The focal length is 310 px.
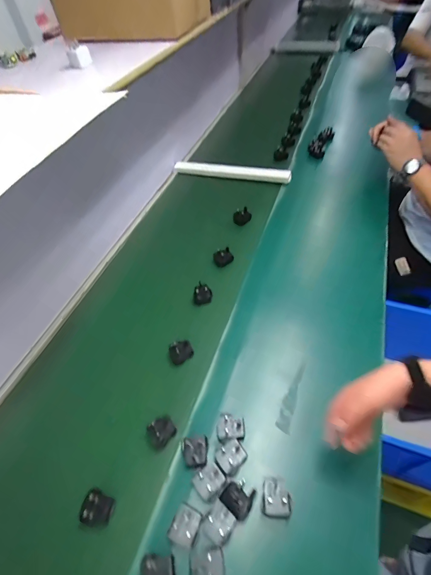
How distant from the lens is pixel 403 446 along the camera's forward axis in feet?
2.269

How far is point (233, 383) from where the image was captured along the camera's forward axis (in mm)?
602

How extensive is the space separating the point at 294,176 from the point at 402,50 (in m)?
0.674

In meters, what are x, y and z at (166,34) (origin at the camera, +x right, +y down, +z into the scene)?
(-0.119, -0.613, 0.753)

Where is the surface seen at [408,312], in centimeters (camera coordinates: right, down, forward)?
(56.8, 7.3, 91.4)

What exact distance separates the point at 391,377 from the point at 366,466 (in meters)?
0.232

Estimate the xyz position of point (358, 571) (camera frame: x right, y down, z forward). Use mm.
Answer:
(221, 438, 480)

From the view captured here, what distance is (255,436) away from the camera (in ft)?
1.879

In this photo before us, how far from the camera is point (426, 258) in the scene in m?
0.967

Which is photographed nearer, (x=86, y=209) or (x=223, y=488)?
(x=223, y=488)

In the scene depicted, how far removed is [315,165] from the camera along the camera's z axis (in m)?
1.259

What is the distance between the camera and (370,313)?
42.94 inches

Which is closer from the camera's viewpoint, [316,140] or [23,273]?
[316,140]

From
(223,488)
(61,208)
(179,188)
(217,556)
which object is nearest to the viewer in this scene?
(217,556)

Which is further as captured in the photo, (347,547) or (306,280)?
(306,280)

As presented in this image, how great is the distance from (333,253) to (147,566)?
0.953 m

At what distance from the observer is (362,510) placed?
519mm

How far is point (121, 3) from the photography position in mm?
724

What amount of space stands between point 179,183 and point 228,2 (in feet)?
1.726

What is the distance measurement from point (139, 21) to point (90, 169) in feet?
1.915

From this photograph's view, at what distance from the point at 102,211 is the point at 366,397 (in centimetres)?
122.0

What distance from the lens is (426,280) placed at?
1.061 meters

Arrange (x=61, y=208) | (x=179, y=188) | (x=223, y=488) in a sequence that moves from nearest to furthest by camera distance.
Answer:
1. (x=223, y=488)
2. (x=179, y=188)
3. (x=61, y=208)
